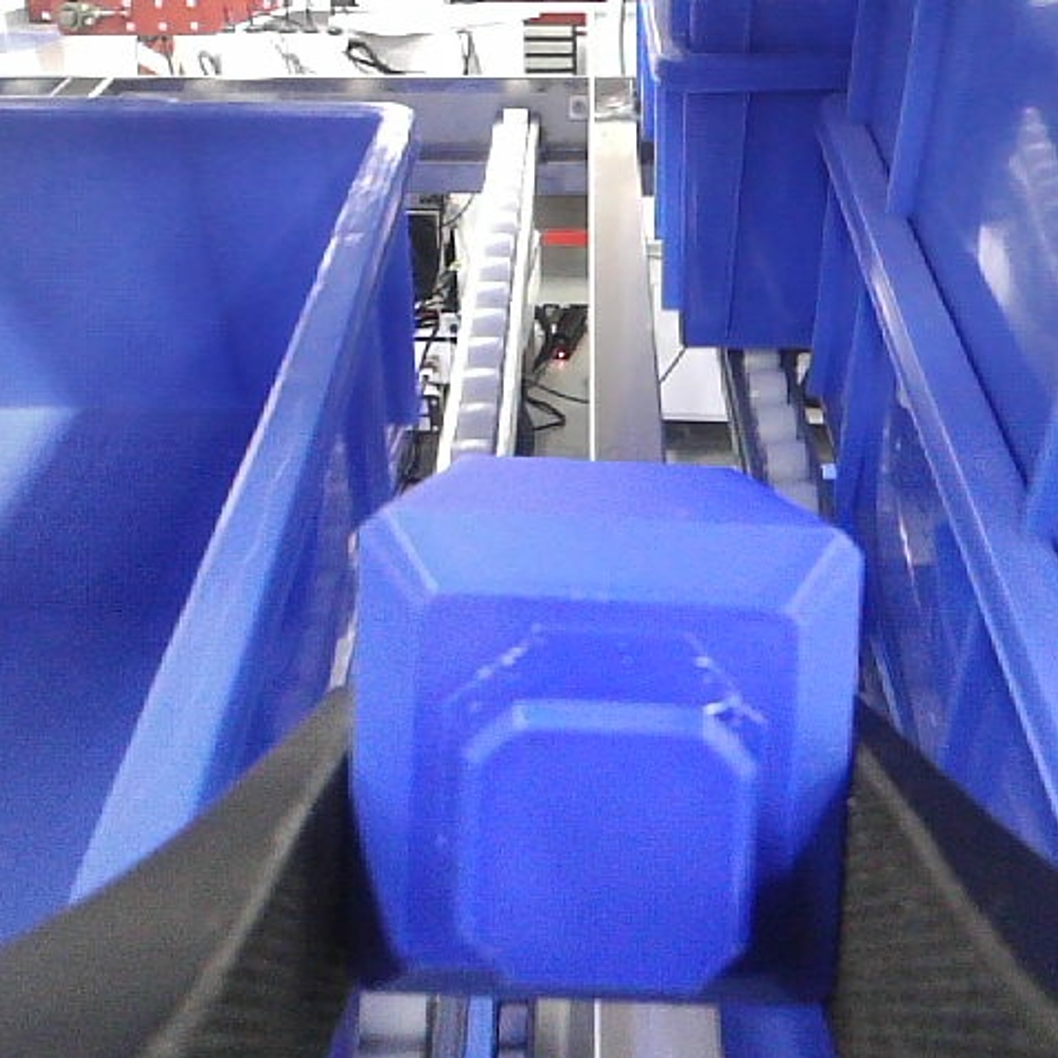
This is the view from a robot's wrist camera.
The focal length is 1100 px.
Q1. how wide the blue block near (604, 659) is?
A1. About 4.3 centimetres

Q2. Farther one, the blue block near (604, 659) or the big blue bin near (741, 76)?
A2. The big blue bin

